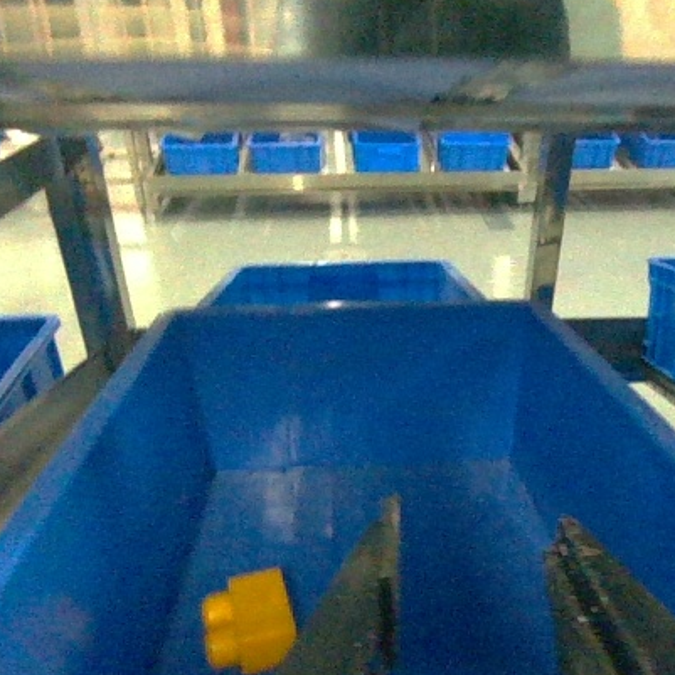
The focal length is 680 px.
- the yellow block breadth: 5.8 cm
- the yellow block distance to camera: 44.3 cm
